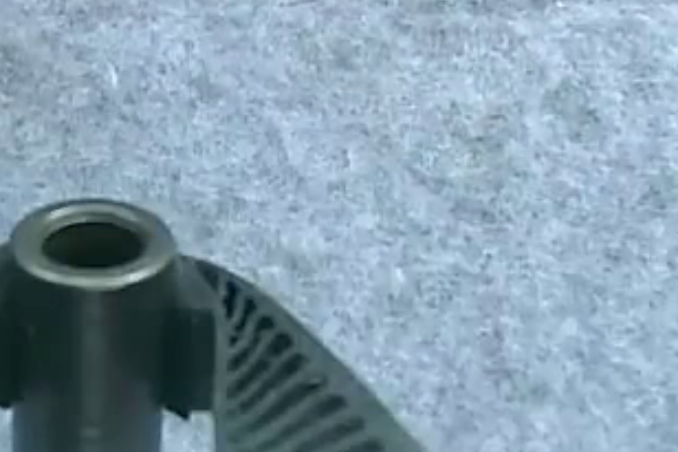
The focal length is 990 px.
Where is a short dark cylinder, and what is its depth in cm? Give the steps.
Pixel: (67, 415)
Edge pixels: (20, 364), (161, 364)
Span in the image = 161 − 20 = 141 px
Physical span ≈ 1.6 cm
Distance = focal length × physical span / span in the image = 990 × 1.6 / 141 = 11.2 cm
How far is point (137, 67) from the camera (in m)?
0.196
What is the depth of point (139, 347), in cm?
11.1
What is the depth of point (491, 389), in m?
0.171
